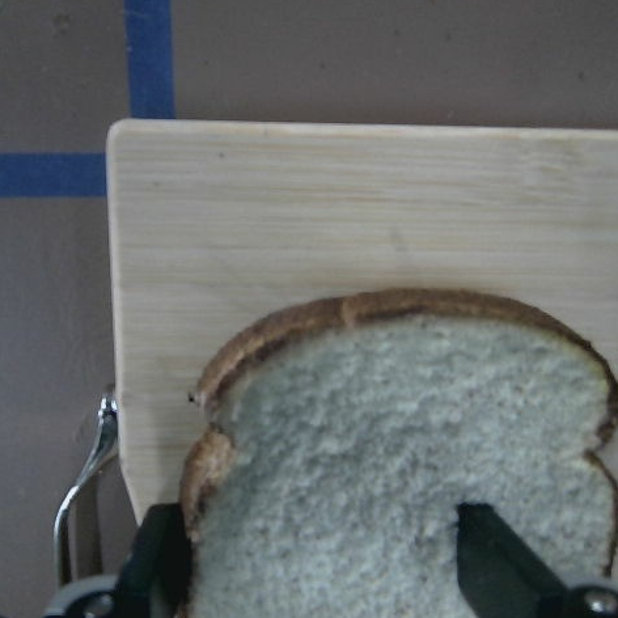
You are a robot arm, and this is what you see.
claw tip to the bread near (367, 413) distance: 5 centimeters.
